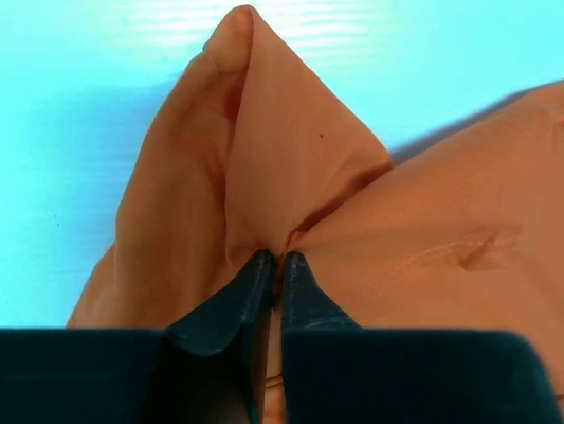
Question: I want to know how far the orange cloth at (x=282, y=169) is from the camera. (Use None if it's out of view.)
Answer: 17.0 cm or so.

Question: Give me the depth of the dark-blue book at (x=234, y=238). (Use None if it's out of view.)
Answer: None

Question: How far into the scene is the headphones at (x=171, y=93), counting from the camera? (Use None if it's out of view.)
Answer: None

